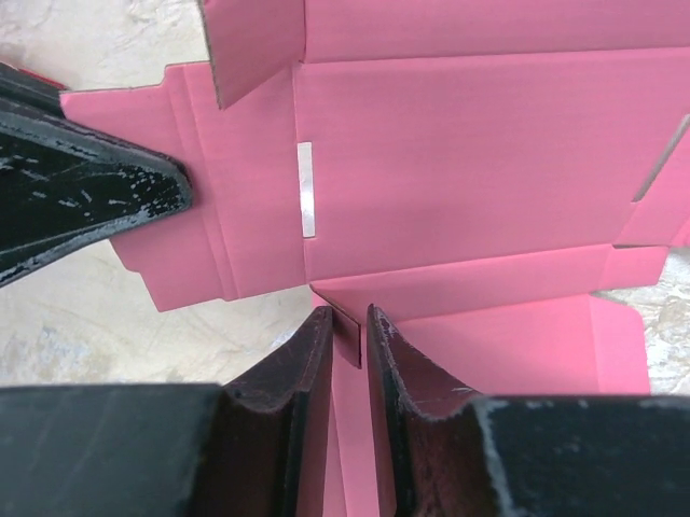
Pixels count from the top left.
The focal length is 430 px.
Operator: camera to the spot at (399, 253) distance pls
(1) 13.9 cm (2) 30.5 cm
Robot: (1) 13.9 cm
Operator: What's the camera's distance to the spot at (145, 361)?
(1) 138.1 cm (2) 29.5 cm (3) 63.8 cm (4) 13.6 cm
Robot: (2) 29.5 cm
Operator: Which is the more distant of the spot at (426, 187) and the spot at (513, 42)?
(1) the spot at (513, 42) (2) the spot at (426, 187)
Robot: (2) the spot at (426, 187)
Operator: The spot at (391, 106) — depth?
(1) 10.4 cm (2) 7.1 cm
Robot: (1) 10.4 cm
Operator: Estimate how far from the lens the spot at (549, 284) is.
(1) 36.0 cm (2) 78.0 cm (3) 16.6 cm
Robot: (3) 16.6 cm
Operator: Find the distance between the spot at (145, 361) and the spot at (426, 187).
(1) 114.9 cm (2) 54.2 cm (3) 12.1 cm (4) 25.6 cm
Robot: (4) 25.6 cm
